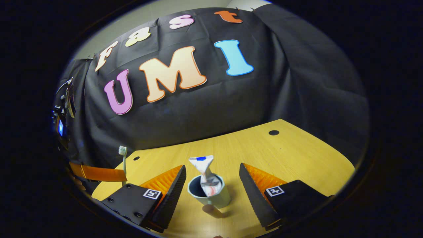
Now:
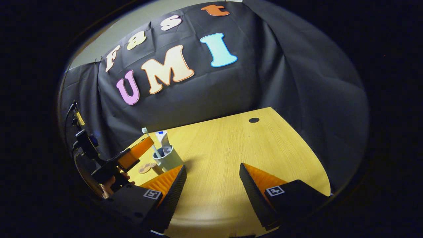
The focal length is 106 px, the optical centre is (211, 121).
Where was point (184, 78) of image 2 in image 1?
[194, 85]
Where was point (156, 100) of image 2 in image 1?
[155, 111]
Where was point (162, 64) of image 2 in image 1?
[168, 66]
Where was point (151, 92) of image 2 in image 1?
[149, 99]
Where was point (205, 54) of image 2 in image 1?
[219, 60]
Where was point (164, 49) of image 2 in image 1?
[171, 48]
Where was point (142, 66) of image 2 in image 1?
[141, 67]
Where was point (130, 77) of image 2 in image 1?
[123, 78]
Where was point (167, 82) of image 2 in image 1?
[172, 89]
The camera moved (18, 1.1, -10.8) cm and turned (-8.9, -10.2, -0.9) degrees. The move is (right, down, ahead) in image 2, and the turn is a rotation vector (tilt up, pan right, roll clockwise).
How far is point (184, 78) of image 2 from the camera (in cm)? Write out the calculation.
Match in image 1: (194, 85)
Lens distortion: too large to triangulate
Depth by eye ≈ 62.3 cm
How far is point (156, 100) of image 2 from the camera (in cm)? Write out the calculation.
Match in image 1: (155, 111)
Lens distortion: too large to triangulate
Depth by eye ≈ 70.6 cm
